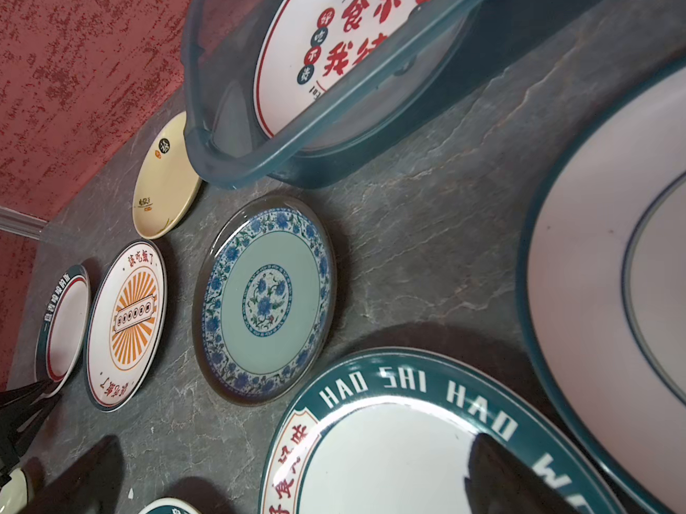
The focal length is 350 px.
distance from camera to the spot at pixel (243, 260) (cm)? Leave out the unit. Answer: 29.9
I'd like to know the distance between the spot at pixel (100, 480) and the plastic bin at (207, 130). [cm] Leave out the unit. Answer: 21.2
Let me know how far beyond the spot at pixel (347, 474) the spot at pixel (310, 282) sits along the viewing direction. [cm] Leave out the unit. Answer: 4.9
Find which of the plastic bin at (207, 130) and the spot at pixel (533, 148) lies farther from the camera. Answer: plastic bin at (207, 130)
